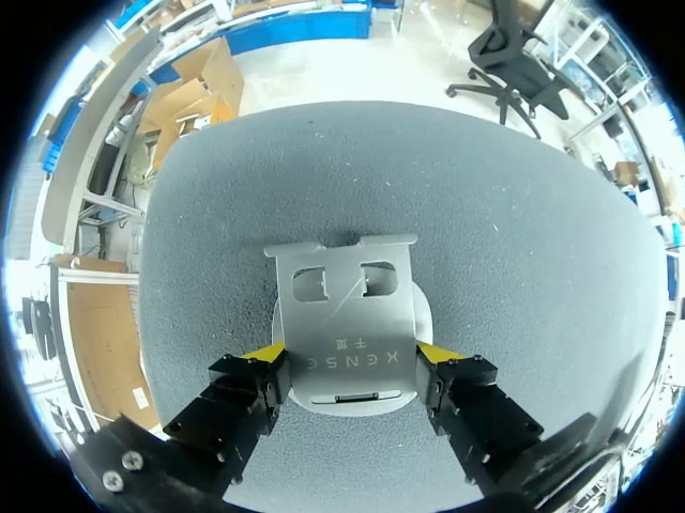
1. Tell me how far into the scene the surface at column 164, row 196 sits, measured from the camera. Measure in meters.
Approximately 0.122 m
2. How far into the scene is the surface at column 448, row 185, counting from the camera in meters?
Approximately 0.122 m
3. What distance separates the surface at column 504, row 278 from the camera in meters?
Approximately 0.117 m
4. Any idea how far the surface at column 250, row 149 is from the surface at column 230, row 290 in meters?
Approximately 0.092 m
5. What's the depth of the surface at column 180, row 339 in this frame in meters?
Approximately 0.112 m
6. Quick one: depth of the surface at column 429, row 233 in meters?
Approximately 0.119 m
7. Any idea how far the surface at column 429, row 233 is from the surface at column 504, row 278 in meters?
Approximately 0.058 m
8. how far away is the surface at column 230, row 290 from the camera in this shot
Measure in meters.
Approximately 0.115 m
